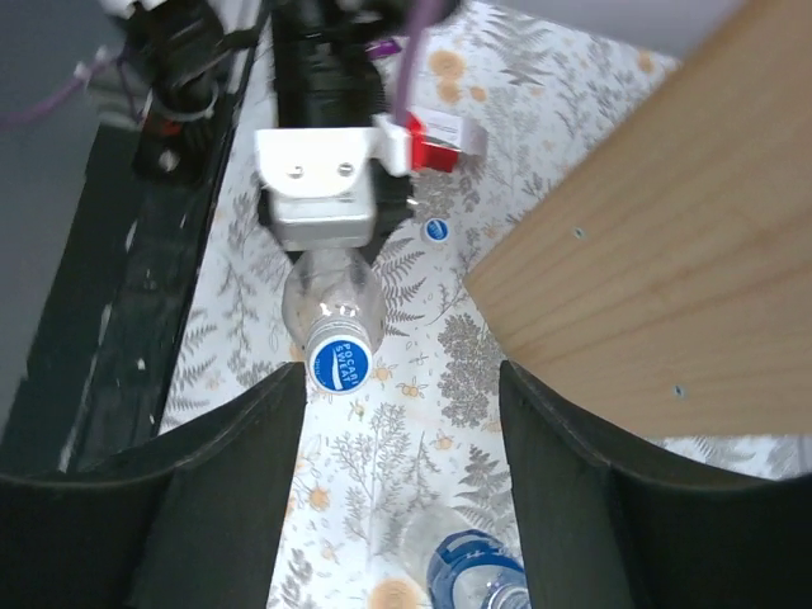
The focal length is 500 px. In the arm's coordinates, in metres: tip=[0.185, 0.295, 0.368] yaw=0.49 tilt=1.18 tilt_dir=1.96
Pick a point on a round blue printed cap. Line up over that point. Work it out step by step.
Round blue printed cap: at (339, 364)
Going straight down, the gripper lands at: (320, 435)
Gap right in the image ≈ -0.011 m (measured parallel to the ground, though from here the point appears right of the landing spot)
Gap up in the image ≈ 0.016 m
Image right, in the arm's axes = (cos(yaw), sin(yaw)) = (cos(0.49), sin(0.49)) = (0.882, 0.471)
Image up, in the arm's axes = (-sin(yaw), cos(yaw)) = (-0.471, 0.882)
Move = gap right × image right + gap up × image up = -0.011 × (0.882, 0.471) + 0.016 × (-0.471, 0.882) = (-0.017, 0.009) m
Target = tip + move = (0.185, 0.295) + (-0.017, 0.009) = (0.168, 0.304) m
Distance to move = √((-0.017)² + 0.009²) = 0.019 m
Already lined up (within 0.02 m)? 0.019 < 0.02, so yes
